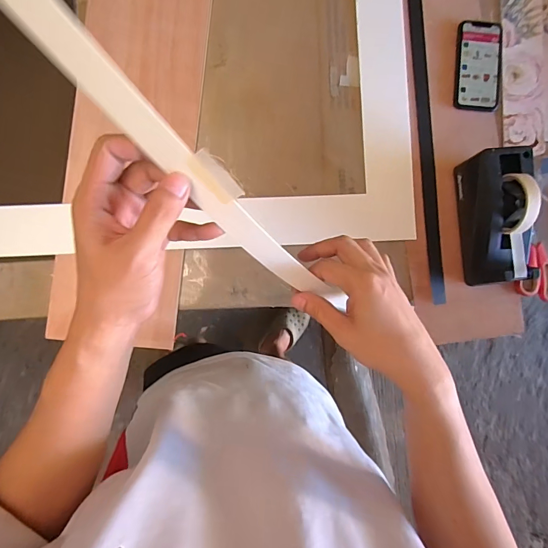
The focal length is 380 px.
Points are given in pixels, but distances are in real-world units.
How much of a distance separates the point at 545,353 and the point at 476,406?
0.343 metres

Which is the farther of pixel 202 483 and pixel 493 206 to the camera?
pixel 493 206

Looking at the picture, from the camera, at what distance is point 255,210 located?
637 millimetres

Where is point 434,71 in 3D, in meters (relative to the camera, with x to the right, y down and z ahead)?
(0.273, -0.344, 0.646)

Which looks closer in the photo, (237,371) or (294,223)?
(237,371)

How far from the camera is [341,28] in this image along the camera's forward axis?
64.4 centimetres

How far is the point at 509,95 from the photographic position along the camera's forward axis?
0.654 metres

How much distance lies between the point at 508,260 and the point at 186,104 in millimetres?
556

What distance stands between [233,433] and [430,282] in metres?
0.406

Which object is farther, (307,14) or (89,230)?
(307,14)

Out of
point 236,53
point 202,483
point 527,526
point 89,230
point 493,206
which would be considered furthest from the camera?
point 527,526

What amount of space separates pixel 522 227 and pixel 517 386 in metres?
1.154

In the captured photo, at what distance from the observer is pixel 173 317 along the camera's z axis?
2.008 ft

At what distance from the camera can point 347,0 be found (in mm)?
646

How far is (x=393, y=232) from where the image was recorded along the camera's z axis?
638 mm

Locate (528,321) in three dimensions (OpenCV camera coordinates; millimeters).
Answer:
(975, 183, 1458)

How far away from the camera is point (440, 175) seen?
637 millimetres

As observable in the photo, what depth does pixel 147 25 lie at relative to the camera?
0.620 meters

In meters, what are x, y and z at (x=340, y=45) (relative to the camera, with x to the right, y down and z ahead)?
(0.113, -0.386, 0.643)

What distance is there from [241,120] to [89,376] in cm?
49.8

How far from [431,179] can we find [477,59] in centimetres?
22.2

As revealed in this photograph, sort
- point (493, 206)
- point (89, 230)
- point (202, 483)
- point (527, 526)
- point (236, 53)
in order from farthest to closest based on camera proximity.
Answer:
point (527, 526) → point (236, 53) → point (493, 206) → point (202, 483) → point (89, 230)

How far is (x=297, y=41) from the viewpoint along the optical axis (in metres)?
0.638
